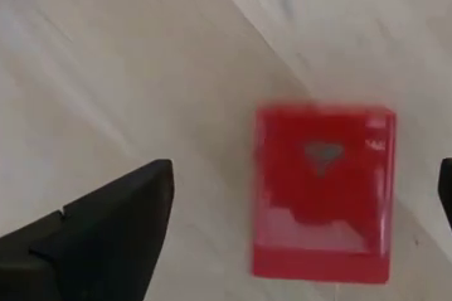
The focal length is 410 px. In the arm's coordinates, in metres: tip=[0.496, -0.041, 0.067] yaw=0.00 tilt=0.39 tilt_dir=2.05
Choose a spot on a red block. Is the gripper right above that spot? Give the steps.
Red block: at (321, 190)
Where the gripper would land: (311, 161)
Offset right in the picture ≈ 0.003 m
Offset up in the picture ≈ -0.009 m
Picture right, in the arm's axes = (cos(yaw), sin(yaw)) = (cos(0.00), sin(0.00)) = (1.000, 0.000)
Picture up, in the arm's axes = (-sin(yaw), cos(yaw)) = (0.000, 1.000)
Move = offset right · picture right + offset up · picture up = 0.003 · (1.000, 0.000) + (-0.009) · (0.000, 1.000) = (0.003, -0.009) m
Target = tip + move = (0.496, -0.041) + (0.003, -0.009) = (0.499, -0.050) m
Distance to move = √(0.003² + (-0.009)²) = 0.009 m
Lined up (within 0.02 m)? 0.009 < 0.02, so yes
